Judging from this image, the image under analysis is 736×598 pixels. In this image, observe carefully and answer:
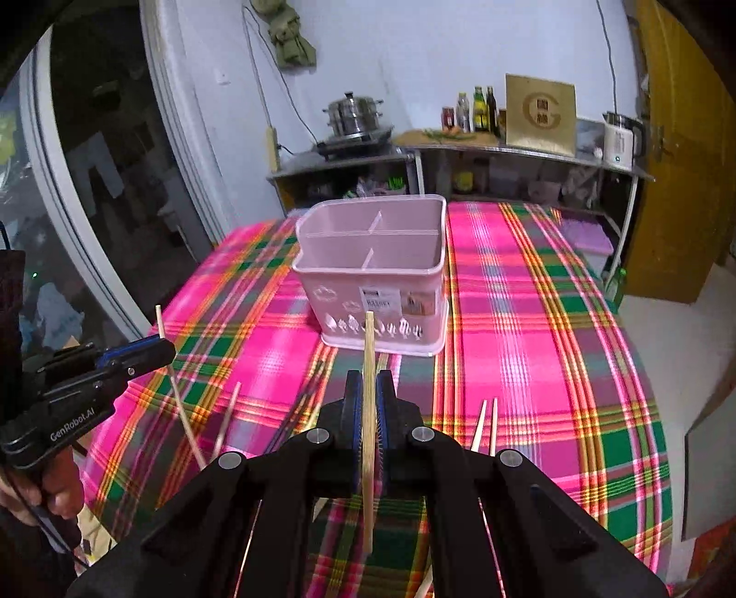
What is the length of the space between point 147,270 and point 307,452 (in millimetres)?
3161

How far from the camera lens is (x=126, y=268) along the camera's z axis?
79.97 inches

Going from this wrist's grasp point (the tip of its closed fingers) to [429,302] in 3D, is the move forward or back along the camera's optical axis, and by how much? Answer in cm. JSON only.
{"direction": "forward", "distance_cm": 12.2}

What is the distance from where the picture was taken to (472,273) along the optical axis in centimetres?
38.4

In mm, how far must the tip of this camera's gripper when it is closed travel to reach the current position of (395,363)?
173

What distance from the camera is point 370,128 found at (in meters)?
1.150

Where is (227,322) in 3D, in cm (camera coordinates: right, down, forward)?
(-21.8, 2.1, 40.6)

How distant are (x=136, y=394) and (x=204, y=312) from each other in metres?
0.193

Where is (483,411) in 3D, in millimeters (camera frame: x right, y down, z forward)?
(108, 95, 234)

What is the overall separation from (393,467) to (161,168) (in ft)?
10.446

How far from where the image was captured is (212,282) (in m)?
0.511

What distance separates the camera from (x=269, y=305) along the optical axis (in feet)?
1.360

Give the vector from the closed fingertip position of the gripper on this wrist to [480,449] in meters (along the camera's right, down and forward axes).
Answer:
(0.098, 0.086, 0.082)

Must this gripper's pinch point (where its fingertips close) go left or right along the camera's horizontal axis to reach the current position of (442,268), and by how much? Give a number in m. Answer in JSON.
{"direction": "right", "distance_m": 0.063}

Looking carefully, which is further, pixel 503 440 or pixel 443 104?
pixel 443 104

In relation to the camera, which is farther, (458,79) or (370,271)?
(458,79)

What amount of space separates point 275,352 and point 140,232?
293.3cm

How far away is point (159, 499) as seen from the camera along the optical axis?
0.199 meters

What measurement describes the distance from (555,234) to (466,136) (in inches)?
33.66

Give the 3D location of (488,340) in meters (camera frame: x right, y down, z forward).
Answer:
(0.136, 0.035, 0.294)

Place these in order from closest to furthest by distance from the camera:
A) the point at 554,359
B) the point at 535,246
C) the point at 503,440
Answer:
the point at 503,440 → the point at 554,359 → the point at 535,246

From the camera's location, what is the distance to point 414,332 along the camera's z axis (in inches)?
11.28

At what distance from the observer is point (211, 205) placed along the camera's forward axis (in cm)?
108.5

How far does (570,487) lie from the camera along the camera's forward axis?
157 mm

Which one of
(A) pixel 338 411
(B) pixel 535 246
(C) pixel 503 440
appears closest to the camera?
(A) pixel 338 411

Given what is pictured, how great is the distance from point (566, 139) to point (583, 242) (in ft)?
1.619

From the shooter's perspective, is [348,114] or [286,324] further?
[348,114]
